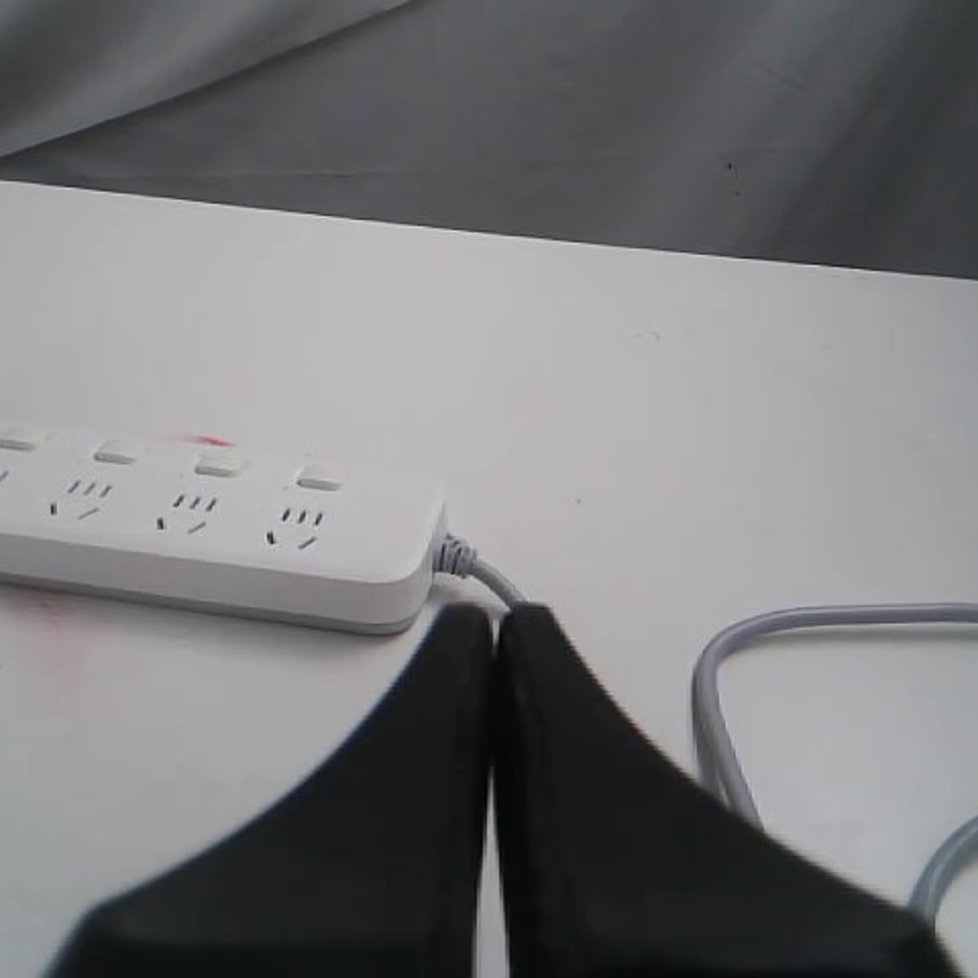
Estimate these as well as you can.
In gripper-forward terms, how far away is the power strip from the tips? I need it in cm. Just the number. 24.5
How far across, left or right, is the power strip from the jaws? I need it in cm. 10.1 left
